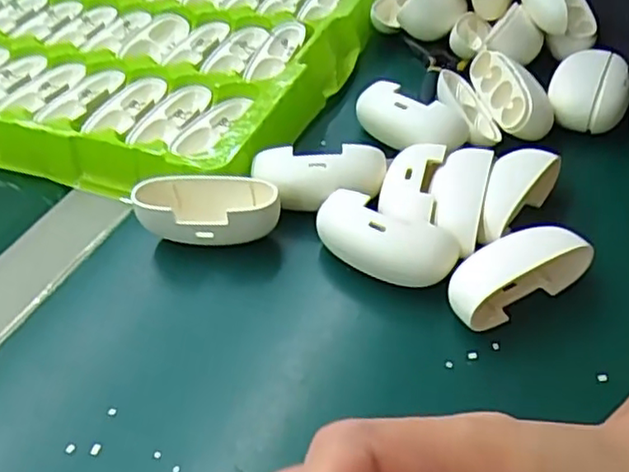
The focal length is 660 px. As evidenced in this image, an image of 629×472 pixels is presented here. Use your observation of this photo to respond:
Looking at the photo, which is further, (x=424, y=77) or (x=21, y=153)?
(x=424, y=77)

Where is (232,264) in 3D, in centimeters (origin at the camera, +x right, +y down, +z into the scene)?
(-4.0, 1.4, 32.7)

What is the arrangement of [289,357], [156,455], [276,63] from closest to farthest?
[156,455] → [289,357] → [276,63]

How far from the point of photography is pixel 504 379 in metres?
0.273

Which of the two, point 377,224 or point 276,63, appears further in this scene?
point 276,63

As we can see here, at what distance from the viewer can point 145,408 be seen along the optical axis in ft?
0.888

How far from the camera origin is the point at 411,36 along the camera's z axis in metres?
0.439

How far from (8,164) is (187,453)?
8.42 inches

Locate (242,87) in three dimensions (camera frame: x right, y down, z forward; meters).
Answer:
(-0.042, -0.087, 0.389)

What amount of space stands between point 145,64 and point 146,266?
0.501 ft

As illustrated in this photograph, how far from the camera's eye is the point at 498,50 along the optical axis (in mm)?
391

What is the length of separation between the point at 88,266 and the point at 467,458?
0.773 ft

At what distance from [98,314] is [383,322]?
0.424ft

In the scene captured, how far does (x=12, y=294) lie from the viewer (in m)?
0.321

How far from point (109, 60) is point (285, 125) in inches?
5.20

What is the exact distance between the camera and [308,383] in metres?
0.276

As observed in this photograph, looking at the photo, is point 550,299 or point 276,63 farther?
point 276,63

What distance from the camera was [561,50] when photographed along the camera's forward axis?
0.415 meters

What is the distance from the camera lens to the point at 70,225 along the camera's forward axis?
35.0 centimetres

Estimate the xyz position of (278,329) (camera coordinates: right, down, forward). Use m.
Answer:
(-0.016, 0.042, 0.298)

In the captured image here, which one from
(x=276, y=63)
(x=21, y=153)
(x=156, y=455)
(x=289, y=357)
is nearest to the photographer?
(x=156, y=455)

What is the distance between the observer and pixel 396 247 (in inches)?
11.63

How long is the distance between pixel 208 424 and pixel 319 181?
0.130m
